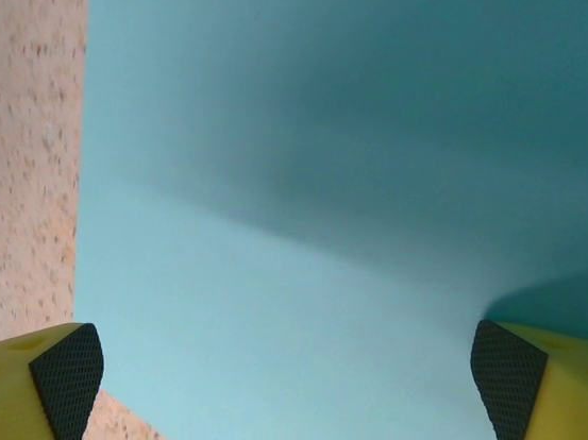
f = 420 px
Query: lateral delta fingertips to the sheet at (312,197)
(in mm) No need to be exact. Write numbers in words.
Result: six millimetres right
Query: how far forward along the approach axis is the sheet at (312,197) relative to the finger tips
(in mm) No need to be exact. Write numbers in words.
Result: twenty-eight millimetres
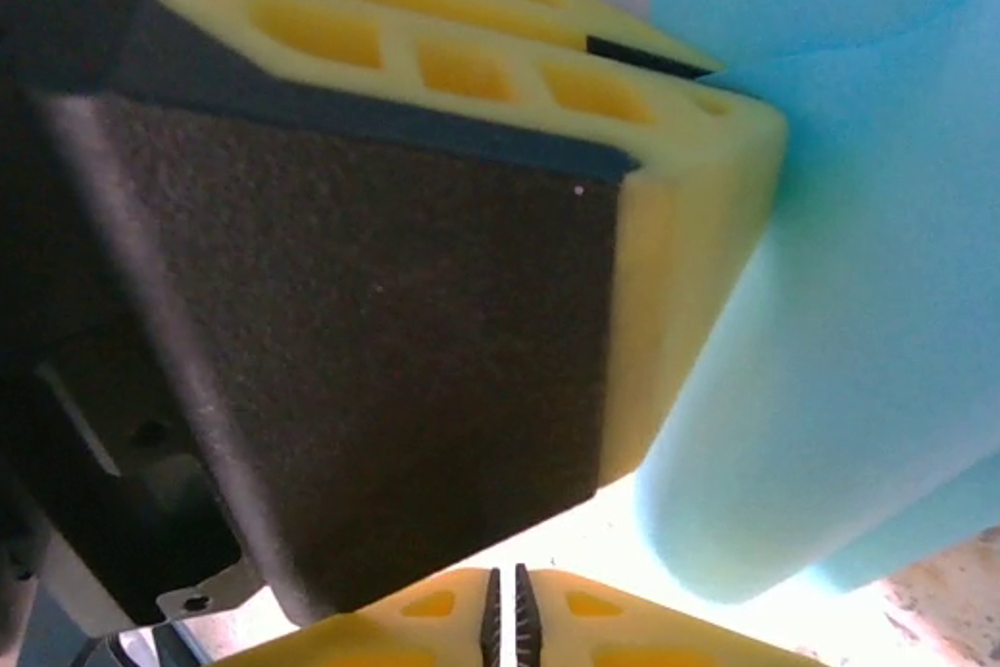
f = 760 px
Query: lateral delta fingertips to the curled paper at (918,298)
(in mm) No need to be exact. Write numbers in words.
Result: forty-three millimetres right
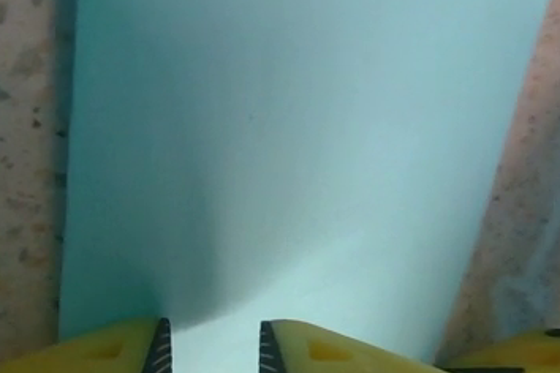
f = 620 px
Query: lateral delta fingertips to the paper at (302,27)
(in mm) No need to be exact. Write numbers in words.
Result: thirteen millimetres right
